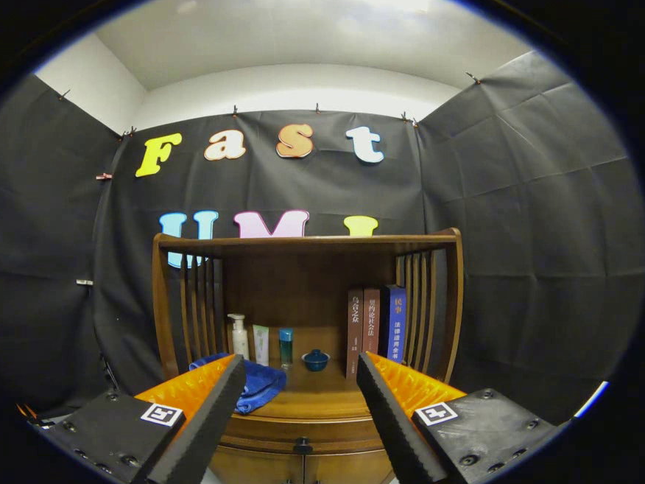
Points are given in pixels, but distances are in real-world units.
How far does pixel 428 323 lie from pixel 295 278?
0.410 metres

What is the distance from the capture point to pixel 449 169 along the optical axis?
1.113 metres

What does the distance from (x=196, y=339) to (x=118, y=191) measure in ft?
4.132

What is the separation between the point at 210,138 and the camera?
4.129ft

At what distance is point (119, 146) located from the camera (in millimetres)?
1113

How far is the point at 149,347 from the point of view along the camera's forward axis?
35.89 inches

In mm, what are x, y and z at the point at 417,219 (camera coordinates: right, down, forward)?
(497, -139, 1197)

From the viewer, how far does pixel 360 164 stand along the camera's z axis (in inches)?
49.54

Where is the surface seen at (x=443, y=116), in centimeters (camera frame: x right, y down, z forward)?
(77.4, -91.2, 117.4)

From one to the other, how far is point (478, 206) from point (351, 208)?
2.018ft

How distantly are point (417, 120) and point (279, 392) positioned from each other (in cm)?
198.1

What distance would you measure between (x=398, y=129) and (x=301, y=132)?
655 mm

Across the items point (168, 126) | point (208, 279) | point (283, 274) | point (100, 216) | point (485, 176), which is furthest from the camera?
point (168, 126)

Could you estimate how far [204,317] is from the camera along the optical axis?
1.748 feet

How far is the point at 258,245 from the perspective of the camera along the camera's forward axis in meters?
0.409

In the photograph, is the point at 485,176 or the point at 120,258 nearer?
the point at 485,176

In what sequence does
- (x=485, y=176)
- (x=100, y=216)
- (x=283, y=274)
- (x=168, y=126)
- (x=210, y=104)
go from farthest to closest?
(x=210, y=104) → (x=168, y=126) → (x=100, y=216) → (x=485, y=176) → (x=283, y=274)

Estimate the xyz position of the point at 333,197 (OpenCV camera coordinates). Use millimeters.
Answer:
(58, -251, 1174)

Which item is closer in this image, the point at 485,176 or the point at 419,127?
the point at 485,176

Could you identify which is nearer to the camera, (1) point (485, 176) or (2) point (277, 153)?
(1) point (485, 176)

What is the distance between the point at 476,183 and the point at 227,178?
4.072ft

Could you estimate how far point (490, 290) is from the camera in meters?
0.762

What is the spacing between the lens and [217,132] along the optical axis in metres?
1.281
